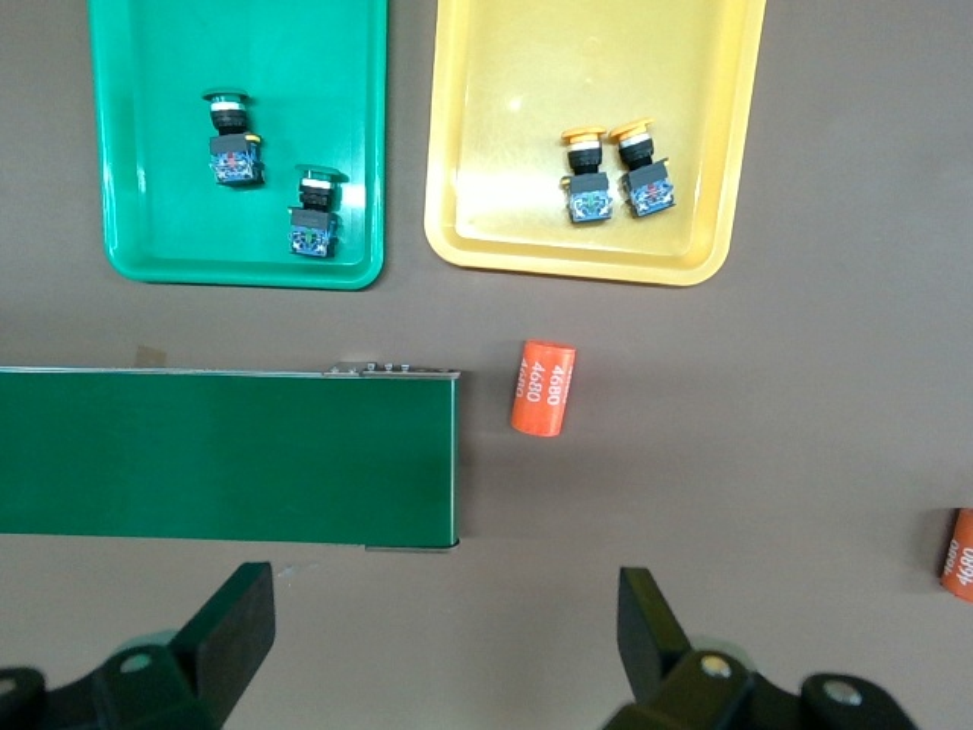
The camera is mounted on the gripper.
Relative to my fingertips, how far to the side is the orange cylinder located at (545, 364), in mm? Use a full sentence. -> Measured sideways from the fingers, the position of the orange cylinder located at (545, 364) is 62 millimeters right.
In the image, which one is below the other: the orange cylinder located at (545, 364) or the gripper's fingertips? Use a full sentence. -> In the image, the gripper's fingertips are below the orange cylinder located at (545, 364).
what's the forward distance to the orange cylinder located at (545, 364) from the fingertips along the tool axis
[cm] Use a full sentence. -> Projected onto the approach axis, the distance from the fingertips to the orange cylinder located at (545, 364) comes to 35.9 centimeters.
